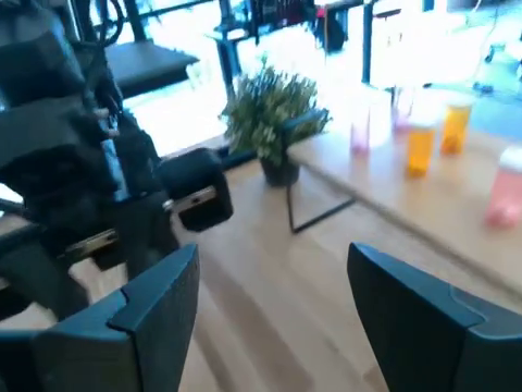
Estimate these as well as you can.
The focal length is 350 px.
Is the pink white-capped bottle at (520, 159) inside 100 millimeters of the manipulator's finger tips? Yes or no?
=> no
